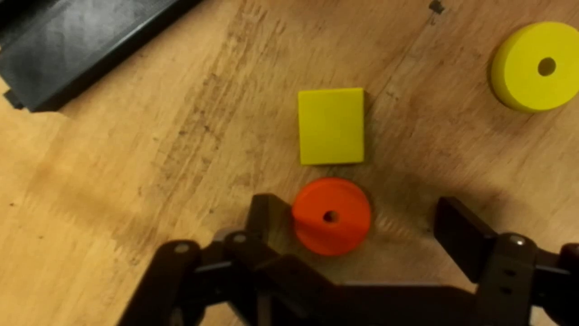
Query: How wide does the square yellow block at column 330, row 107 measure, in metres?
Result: Width-wise, the square yellow block at column 330, row 107 comes in at 0.027 metres.
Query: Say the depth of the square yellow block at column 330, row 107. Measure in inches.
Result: The square yellow block at column 330, row 107 is at a depth of 5.5 inches.
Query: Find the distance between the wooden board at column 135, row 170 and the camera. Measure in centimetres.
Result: The wooden board at column 135, row 170 lies at roughly 15.4 centimetres from the camera.
